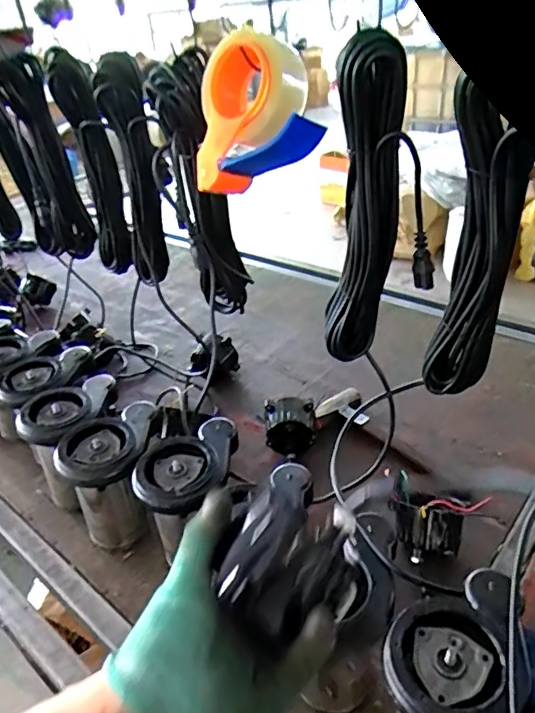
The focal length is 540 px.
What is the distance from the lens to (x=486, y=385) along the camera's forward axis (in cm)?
109.3

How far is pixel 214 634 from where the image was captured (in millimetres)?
313

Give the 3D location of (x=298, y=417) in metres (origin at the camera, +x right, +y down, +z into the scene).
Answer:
(0.054, 0.106, 0.940)

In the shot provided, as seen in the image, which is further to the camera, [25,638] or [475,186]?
[25,638]

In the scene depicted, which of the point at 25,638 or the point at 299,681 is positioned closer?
the point at 299,681

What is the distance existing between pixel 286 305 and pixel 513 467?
0.751 metres

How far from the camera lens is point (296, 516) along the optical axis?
1.105 feet

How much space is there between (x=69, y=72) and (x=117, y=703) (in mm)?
813

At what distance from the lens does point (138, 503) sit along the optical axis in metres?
0.798

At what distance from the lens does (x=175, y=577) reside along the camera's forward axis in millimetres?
320

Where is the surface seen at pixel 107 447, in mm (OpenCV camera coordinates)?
(-231, 132, 774)

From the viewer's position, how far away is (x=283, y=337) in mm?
1299

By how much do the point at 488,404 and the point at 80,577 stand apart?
78.7cm

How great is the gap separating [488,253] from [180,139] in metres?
0.404

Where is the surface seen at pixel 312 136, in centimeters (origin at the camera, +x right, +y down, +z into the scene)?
(4.8, -23.2, 56.4)

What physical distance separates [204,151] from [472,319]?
346 millimetres

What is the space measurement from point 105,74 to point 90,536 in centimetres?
68.5

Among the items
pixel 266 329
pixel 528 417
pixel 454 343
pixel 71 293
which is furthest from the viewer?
pixel 71 293

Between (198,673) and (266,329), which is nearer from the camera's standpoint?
(198,673)

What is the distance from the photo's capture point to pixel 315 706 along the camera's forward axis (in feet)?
1.986

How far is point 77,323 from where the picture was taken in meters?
1.278

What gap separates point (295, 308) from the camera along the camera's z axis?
4.847ft

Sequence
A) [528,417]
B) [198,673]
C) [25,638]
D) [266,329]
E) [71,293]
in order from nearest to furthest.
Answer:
[198,673], [25,638], [528,417], [266,329], [71,293]
